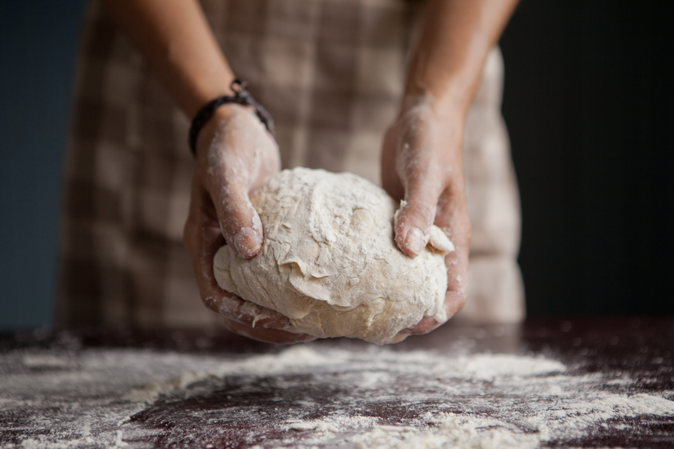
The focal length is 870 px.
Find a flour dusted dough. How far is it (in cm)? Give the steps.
Position in the image: (335, 261)
Opposite edges: (223, 246), (443, 299)
Span in pixels = √((443 − 223)² + (299 − 246)²) = 226 px
Physical span ≈ 17.1 cm
Distance from the camera = focal length × physical span / span in pixels = 870 × 17.1 / 226 = 65.8 cm
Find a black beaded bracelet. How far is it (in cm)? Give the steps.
Position in the image: (220, 102)
Opposite edges: (190, 126), (257, 102)
Span in pixels = √((257 − 190)² + (126 − 102)²) = 71 px
Physical span ≈ 6.2 cm
Distance from the camera = focal length × physical span / span in pixels = 870 × 6.2 / 71 = 76.0 cm
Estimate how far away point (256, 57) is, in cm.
99.0
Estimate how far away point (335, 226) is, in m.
0.663
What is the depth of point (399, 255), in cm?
65.3
